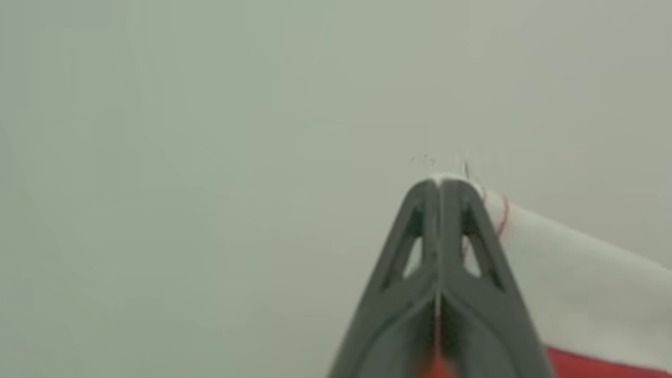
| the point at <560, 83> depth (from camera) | 0.335 metres |
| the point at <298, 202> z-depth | 0.316 metres |
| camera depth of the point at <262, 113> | 0.302 metres |
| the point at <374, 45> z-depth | 0.307 metres |
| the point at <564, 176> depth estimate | 0.349 metres |
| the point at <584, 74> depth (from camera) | 0.338 metres |
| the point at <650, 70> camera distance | 0.368 metres |
